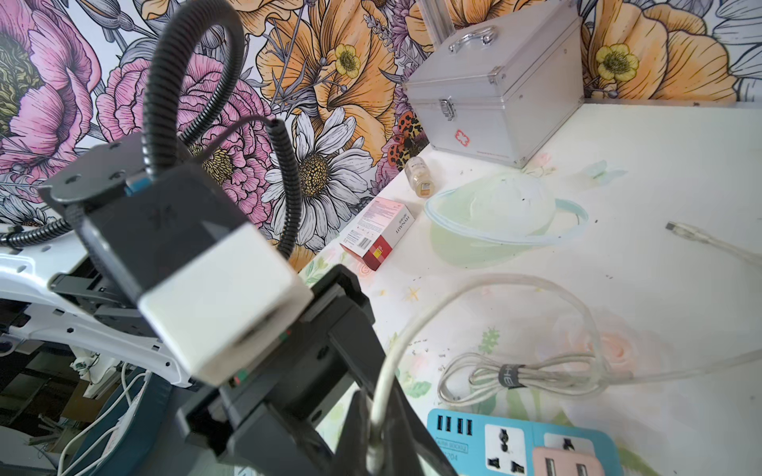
[request] How long is a straight line from the fingertips to the blue power strip? No need to be exact.
[reply] 230 millimetres
[request] Give me the side offset to the box at (385, 220), measured from the fingertips. No need to be exact.
[reply] right: 17 millimetres
[request] Distance the end effector must still advance to draw level with the box at (385, 220)? No need to be exact.
[reply] 430 millimetres
